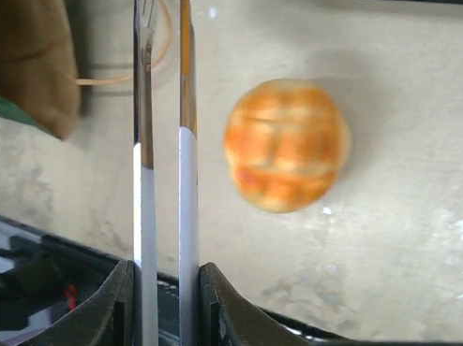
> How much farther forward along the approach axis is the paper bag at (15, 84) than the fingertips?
26.9 centimetres.
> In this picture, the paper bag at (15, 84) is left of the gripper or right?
Left.
